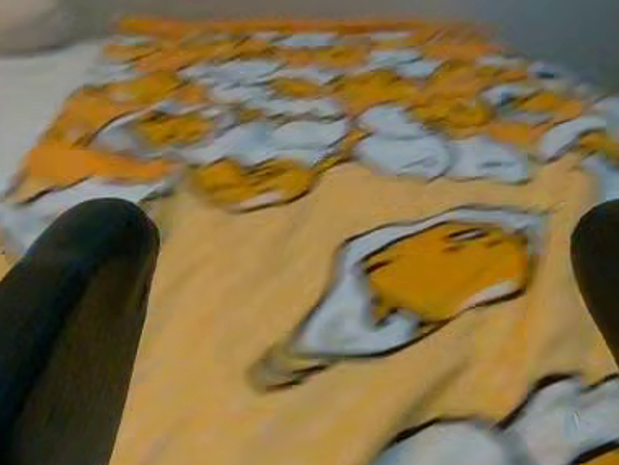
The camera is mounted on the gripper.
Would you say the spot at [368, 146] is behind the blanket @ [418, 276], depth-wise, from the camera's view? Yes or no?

yes

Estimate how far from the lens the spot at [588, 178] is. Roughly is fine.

It's about 63 cm away.

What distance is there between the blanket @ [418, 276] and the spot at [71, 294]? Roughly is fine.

Around 43 cm.

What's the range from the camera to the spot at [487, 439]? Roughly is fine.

Depth: 36 cm.

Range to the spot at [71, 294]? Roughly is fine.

Approximately 7 cm.

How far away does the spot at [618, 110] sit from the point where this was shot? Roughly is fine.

That's 85 cm.

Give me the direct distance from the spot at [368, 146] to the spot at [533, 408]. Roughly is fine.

It's about 42 cm.

